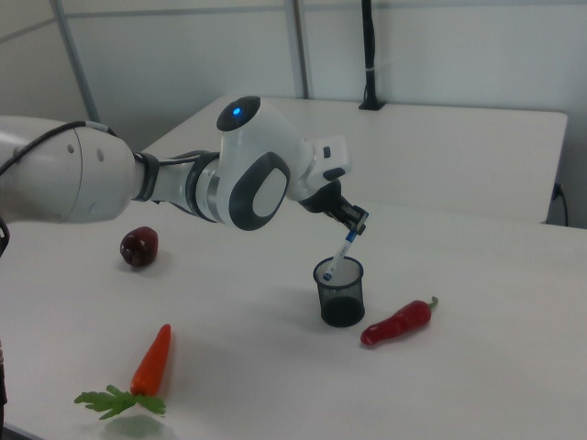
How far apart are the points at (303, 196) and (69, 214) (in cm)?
36.7
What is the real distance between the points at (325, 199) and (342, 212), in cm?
4.6
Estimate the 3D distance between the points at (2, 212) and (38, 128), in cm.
8.9
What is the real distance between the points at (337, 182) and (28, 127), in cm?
48.1
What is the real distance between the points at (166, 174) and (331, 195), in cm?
25.9
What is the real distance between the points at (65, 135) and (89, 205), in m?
0.075
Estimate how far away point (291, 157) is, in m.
0.792
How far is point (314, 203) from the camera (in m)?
0.879
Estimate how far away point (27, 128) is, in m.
0.546
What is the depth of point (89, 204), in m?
0.580
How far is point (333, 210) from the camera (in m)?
0.925
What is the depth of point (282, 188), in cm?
77.2
